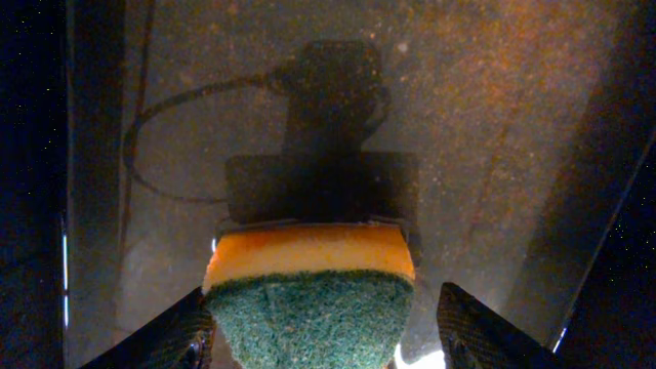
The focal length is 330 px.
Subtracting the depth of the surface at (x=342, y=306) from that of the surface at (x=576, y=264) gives 0.03 m.
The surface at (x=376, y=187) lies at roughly 0.10 m from the camera.
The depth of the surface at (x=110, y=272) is 0.11 m.
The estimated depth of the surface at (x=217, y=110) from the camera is 0.10 m.
